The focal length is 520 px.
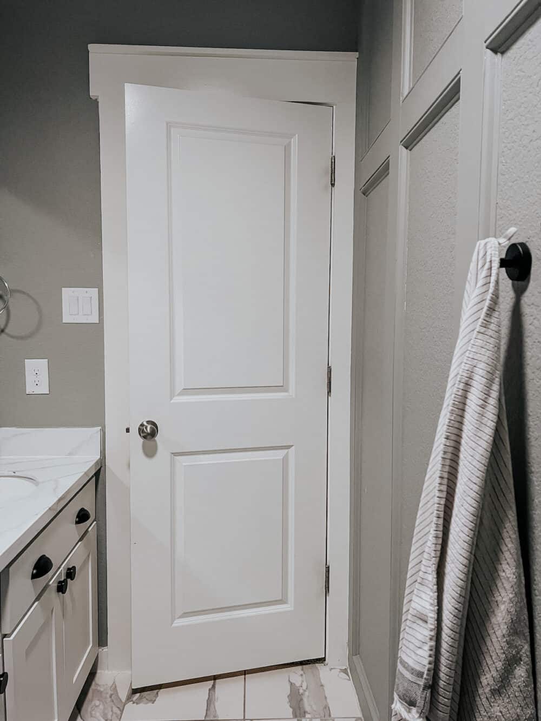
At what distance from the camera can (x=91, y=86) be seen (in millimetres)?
1662

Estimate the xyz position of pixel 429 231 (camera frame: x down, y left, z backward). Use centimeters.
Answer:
(-27, -33, -107)

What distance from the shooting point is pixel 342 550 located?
1.86 meters

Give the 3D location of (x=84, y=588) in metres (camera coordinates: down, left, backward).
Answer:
(0.71, 0.58, -1.61)

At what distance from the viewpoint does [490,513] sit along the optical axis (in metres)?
0.65

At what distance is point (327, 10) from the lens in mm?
1743

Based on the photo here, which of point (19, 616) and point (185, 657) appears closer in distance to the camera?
point (19, 616)

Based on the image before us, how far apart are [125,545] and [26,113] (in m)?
1.48

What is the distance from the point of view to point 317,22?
1746 millimetres

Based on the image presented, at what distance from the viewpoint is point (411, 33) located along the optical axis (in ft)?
3.84

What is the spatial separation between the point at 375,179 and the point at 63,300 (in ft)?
3.55

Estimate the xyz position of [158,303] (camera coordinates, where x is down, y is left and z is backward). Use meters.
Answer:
(-0.18, 0.36, -1.66)

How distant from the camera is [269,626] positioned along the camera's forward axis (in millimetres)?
1819

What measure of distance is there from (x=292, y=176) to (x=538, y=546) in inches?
55.1

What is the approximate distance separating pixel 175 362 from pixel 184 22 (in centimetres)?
112

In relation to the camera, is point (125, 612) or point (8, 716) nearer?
point (8, 716)

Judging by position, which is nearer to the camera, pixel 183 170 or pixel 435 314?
pixel 435 314

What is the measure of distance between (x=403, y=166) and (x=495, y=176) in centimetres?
50

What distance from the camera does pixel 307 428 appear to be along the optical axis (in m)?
1.81

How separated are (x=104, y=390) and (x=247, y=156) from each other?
920 millimetres

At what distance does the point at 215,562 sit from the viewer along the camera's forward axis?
1.76 meters
